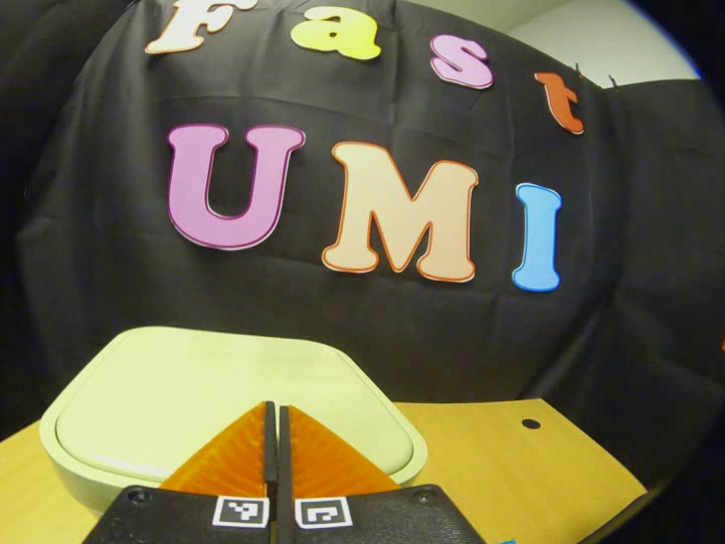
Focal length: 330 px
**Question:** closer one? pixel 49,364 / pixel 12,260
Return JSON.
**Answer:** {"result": "pixel 12,260"}

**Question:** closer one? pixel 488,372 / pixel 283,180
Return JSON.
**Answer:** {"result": "pixel 283,180"}

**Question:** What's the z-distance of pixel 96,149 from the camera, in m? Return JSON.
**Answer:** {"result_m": 0.501}

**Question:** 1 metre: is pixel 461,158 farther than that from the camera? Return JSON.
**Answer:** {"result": false}

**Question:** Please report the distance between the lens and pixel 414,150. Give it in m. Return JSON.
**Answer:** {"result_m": 0.657}

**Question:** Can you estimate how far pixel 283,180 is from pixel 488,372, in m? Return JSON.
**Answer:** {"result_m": 0.704}

